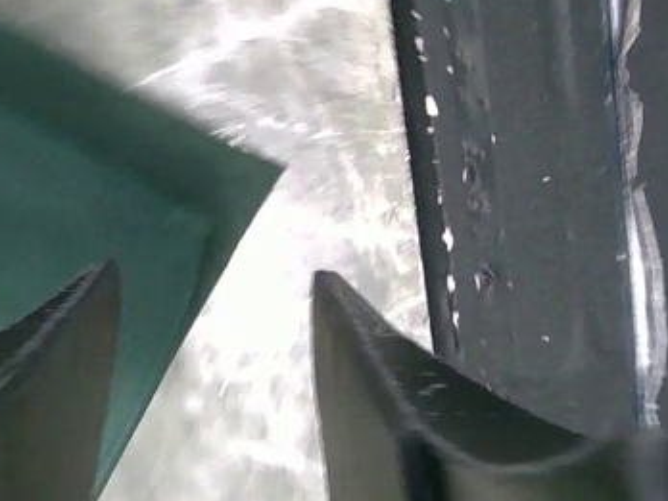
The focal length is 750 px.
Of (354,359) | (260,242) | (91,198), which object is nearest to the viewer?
(354,359)

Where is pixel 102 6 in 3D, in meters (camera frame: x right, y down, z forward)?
(-0.056, -0.059, 0.174)

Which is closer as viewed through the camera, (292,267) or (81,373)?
(81,373)

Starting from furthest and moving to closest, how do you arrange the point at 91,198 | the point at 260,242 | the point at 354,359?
the point at 260,242, the point at 91,198, the point at 354,359

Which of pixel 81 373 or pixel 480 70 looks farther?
pixel 480 70

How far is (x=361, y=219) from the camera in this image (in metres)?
0.213

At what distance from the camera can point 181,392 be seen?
0.667 feet

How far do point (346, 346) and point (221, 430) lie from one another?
0.115 m

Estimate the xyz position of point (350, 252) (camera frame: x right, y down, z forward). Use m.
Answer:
(0.004, 0.000, 0.214)

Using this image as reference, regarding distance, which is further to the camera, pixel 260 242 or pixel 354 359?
pixel 260 242

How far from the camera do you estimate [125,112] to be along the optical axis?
0.176 meters

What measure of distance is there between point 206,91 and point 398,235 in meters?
0.069

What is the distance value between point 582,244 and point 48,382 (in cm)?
18.3

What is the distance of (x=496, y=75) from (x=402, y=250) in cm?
5.6

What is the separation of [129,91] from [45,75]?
0.82 inches

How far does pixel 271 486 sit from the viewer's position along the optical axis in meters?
0.220

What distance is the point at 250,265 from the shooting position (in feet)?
0.666

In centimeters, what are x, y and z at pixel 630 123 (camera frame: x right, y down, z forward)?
(8.8, -3.8, 23.3)

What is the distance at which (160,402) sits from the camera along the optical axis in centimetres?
20.1

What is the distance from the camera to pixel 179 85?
0.609 feet

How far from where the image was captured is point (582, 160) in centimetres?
23.4

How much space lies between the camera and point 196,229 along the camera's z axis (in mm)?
181

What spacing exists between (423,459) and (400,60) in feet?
0.522
